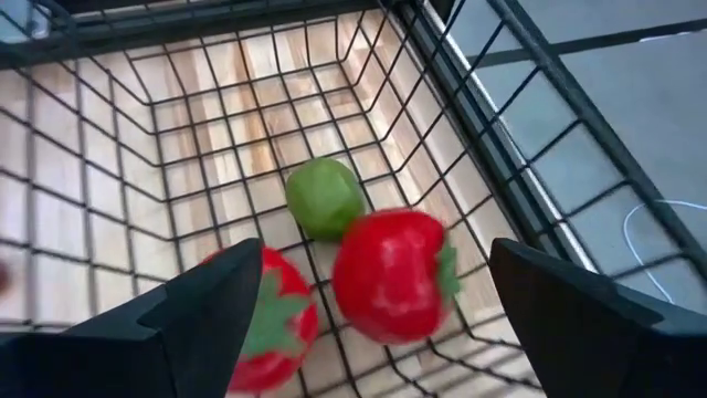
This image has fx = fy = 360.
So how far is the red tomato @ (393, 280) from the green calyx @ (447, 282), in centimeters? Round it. 3 centimeters
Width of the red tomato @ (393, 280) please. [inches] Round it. 2 inches
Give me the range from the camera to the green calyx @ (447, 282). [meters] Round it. 0.17 meters
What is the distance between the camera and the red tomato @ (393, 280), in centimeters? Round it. 16 centimeters
